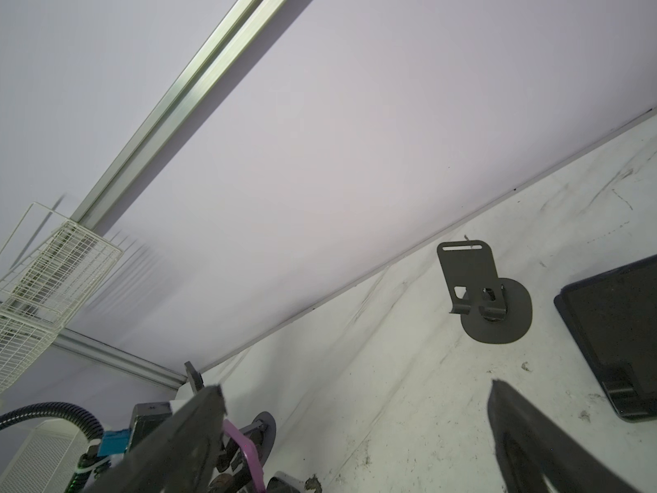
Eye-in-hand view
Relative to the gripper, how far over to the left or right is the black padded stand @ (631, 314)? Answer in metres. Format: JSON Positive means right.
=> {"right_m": 0.200}
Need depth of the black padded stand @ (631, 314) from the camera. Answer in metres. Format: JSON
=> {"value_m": 0.196}
